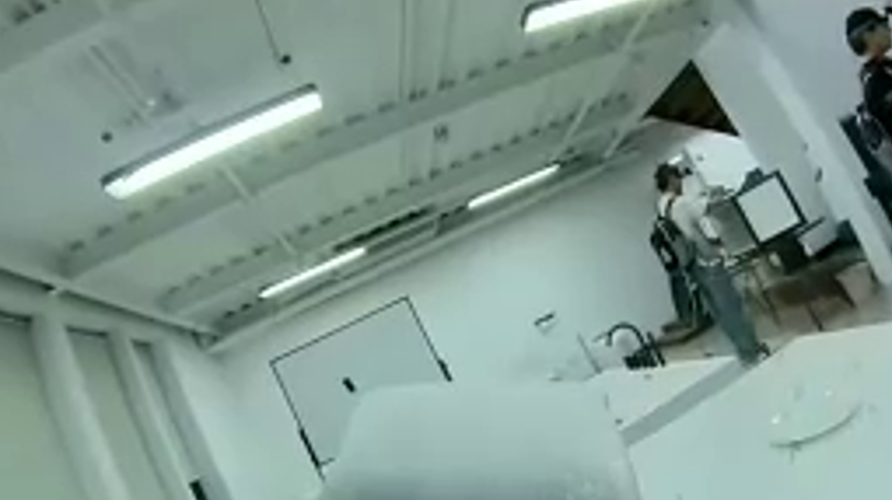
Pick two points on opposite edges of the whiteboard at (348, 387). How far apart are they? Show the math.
True size ≈ 122.8 cm
Endpoints: (294, 415), (432, 346)
Size in pixels = √((432 − 294)² + (415 − 346)²) = 154 px
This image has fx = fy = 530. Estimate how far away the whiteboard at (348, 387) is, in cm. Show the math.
Distance from the camera = focal length × true size ÷ size in pixels = 530 × 122.8 ÷ 154 = 422.6 cm
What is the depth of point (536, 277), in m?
4.996
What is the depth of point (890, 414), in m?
0.604
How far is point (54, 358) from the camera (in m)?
3.053
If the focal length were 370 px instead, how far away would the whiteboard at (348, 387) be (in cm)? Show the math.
Distance from the camera = focal length × true size ÷ size in pixels = 370 × 122.8 ÷ 154 = 295.0 cm
